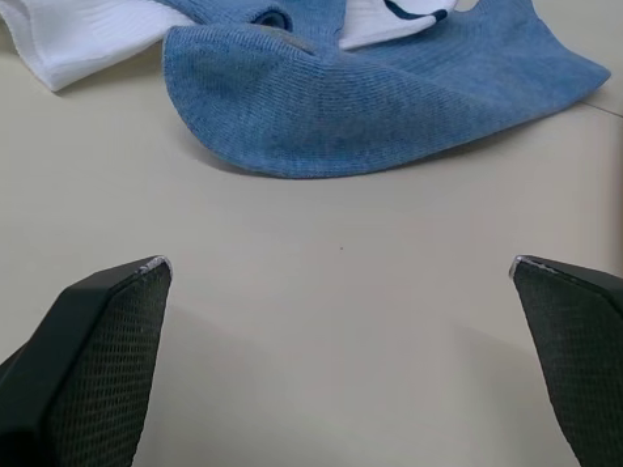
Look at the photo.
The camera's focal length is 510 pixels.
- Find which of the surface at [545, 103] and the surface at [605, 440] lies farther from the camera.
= surface at [545, 103]
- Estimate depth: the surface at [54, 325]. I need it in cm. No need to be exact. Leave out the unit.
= 7
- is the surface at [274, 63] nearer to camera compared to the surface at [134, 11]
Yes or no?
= yes
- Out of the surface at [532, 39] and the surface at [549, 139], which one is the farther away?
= surface at [532, 39]
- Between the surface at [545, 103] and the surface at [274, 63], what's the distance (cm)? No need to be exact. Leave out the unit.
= 13
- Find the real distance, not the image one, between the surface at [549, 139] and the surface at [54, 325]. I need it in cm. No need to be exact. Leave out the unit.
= 20
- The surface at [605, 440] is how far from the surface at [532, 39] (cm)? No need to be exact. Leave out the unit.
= 23
